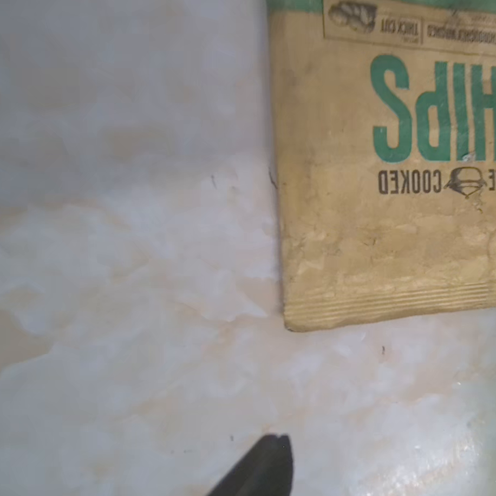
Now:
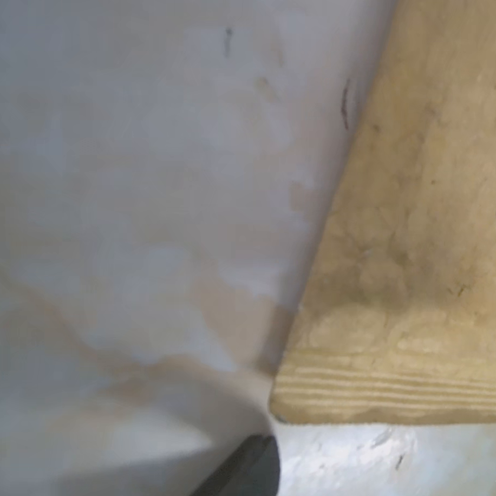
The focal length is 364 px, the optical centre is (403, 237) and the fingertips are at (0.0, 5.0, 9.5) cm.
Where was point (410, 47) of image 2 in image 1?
[284, 141]
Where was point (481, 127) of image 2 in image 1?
[344, 153]
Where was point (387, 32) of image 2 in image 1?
[277, 137]
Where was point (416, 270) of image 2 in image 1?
[338, 240]
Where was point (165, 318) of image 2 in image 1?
[230, 300]
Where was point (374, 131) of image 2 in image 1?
[284, 185]
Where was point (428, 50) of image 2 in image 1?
[293, 137]
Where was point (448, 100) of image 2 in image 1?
[316, 152]
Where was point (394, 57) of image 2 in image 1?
[280, 149]
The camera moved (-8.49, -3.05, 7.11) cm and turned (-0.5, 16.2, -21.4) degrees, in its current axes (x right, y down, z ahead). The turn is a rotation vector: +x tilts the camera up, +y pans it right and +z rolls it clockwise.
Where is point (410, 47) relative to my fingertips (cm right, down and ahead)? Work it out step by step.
In image 1: (284, 141)
Lens distortion: small
Without the rotation = (284, 141) rotated by (0.5, -16.2, 21.4) degrees = (210, 62)
Parallax in x = 210 - 410 = -200 px
Pixels from centre = 210 - 403 = -193 px
Depth = (focal length * move right - pixels from centre * move ahead) / parallax = (364 * (-8.49) - (-193) * 7.11) / (-200) = (-3090.36 - (-1372.23)) / (-200) = -1718.13 / (-200) = 8.6 cm
Right of the camera ~ 0.2 cm
Down from the camera ~ -4.2 cm
From the fingertips = (right, down, depth) - fingertips = (0.2, -4.2, 8.6) - (0.0, 5.0, 9.5) = (0.2, -9.2, -0.9) cm
Would closing now pinch that exact spot? no
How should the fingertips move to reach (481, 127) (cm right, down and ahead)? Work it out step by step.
In image 1: (344, 153)
Lens distortion: small
Without the rotation = (344, 153) rotated by (0.5, -16.2, 21.4) degrees = (272, 106)
Parallax in x = 272 - 481 = -209 px
Pixels from centre = 272 - 403 = -131 px
Depth = (focal length * move right - pixels from centre * move ahead) / parallax = (364 * (-8.49) - (-131) * 7.11) / (-209) = (-3090.36 - (-931.41)) / (-209) = -2158.95 / (-209) = 10.3 cm
Right of the camera ~ 2.2 cm
Down from the camera ~ -2.9 cm
From the fingertips = (right, down, depth) - fingertips = (2.2, -2.9, 10.3) - (0.0, 5.0, 9.5) = (2.2, -7.9, 0.8) cm
Would closing now pinch that exact spot? no
